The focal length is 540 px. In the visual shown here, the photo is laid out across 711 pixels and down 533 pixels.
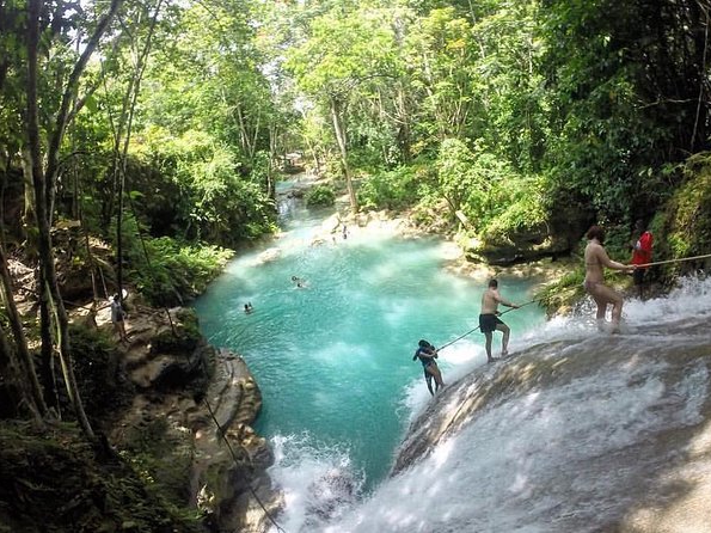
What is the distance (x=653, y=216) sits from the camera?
41.9 ft

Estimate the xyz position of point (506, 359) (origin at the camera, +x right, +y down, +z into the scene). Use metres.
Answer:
(2.70, 1.66, 9.73)

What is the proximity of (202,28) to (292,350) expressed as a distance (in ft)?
49.9

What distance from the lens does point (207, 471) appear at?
32.1 ft

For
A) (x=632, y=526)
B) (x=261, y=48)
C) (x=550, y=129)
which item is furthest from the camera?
(x=261, y=48)

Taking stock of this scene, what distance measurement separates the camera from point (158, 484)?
8.05 meters

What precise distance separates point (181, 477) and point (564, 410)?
6045mm

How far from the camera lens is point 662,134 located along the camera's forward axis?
38.4ft

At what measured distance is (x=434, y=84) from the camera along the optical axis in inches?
1069

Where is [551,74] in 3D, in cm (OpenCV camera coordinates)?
(526, -514, 1456)

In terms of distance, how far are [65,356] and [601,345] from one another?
6853 mm

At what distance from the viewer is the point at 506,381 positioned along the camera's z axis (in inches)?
329

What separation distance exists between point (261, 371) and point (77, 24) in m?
11.1

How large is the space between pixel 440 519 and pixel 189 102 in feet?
105

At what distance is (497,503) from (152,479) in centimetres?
526

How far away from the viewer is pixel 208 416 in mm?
11893

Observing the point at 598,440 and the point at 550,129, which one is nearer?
the point at 598,440

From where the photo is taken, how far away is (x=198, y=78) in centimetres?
3044

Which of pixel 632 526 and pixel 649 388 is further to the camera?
pixel 649 388

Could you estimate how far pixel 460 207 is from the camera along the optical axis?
80.4ft

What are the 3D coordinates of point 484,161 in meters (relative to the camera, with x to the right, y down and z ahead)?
(5.43, -4.40, 22.84)

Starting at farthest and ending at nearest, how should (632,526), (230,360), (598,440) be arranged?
1. (230,360)
2. (598,440)
3. (632,526)

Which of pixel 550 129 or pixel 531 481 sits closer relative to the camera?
pixel 531 481
